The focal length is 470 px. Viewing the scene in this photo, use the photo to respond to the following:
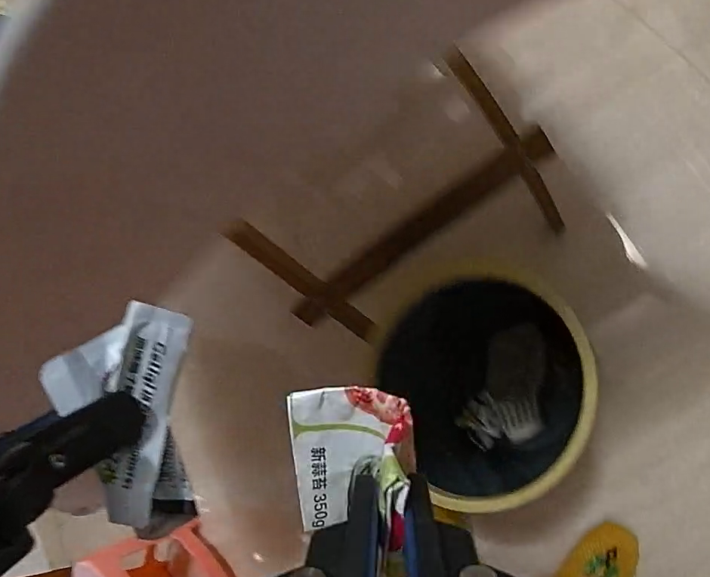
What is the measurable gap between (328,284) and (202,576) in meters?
0.734

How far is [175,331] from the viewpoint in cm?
15.5

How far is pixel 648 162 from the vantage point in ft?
1.834

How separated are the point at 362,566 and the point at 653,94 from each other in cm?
76.0

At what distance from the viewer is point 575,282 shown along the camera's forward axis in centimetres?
59.1

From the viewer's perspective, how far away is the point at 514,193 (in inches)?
26.00

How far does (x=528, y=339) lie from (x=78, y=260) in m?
0.528

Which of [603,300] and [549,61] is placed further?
[549,61]

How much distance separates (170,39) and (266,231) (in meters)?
0.809

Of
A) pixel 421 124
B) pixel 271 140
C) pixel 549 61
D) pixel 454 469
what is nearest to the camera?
pixel 271 140

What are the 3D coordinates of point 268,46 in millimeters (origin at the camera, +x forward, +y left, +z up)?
(154, 33, 91)

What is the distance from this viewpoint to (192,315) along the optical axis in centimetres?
100.8

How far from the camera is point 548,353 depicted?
561 mm

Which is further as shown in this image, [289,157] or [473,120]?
[473,120]

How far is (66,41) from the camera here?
0.374ft

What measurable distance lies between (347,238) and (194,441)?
1.836ft

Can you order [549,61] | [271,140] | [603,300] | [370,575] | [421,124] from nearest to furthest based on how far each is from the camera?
[370,575]
[271,140]
[603,300]
[549,61]
[421,124]

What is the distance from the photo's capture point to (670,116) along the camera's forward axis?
0.548 m

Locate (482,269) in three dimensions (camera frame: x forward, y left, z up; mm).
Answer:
(425, -119, 20)

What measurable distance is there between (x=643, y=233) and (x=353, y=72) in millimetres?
540

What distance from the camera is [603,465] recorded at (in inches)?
20.57

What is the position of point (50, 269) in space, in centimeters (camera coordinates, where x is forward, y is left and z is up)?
(19.2, 14.9, 1.5)

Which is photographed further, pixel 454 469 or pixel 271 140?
pixel 454 469
